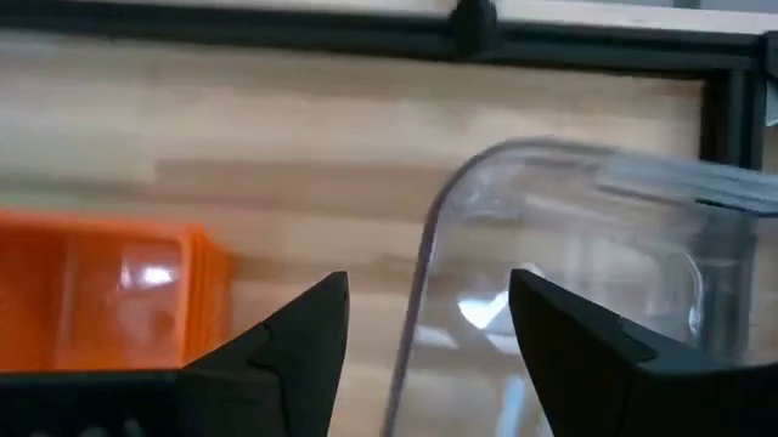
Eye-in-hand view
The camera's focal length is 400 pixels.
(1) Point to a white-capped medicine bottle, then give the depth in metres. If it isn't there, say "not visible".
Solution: not visible
